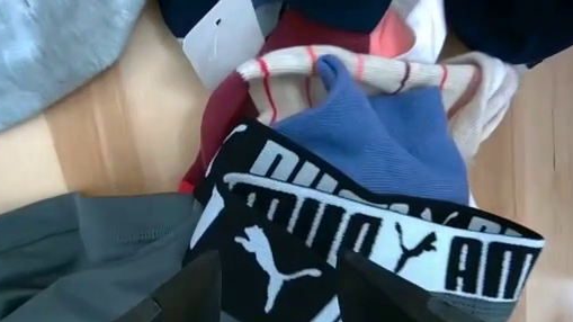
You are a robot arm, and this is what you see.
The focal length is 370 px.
If the navy cloth at (377, 135) slid sideways at a constant speed, which way, left or right, would get it out of the photo later? -> left
If the camera pans steadily, which direction, left or right, makes the navy cloth at (377, 135) drop out of view soonest? -> left
